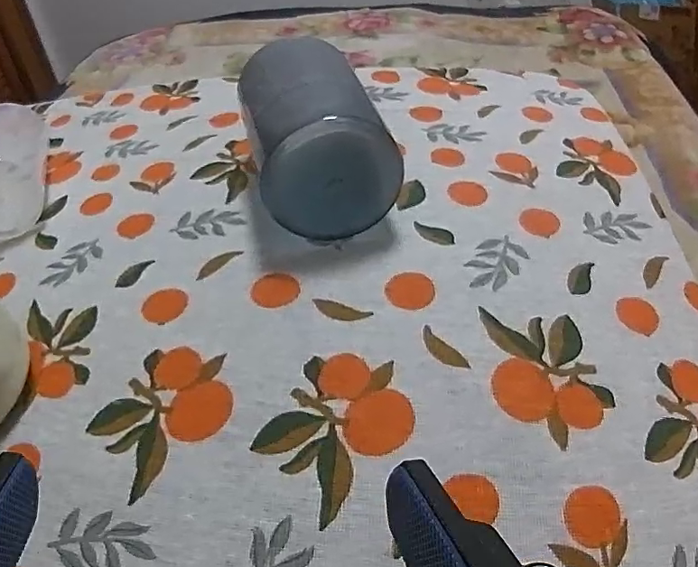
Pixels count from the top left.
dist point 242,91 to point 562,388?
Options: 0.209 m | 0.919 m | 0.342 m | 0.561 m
0.209 m
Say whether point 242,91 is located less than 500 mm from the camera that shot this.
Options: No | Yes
Yes
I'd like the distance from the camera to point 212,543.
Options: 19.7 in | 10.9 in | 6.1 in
6.1 in
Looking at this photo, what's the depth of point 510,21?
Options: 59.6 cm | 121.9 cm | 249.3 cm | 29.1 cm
121.9 cm
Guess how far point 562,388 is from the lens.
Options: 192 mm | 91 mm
192 mm
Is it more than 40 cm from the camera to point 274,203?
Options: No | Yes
No
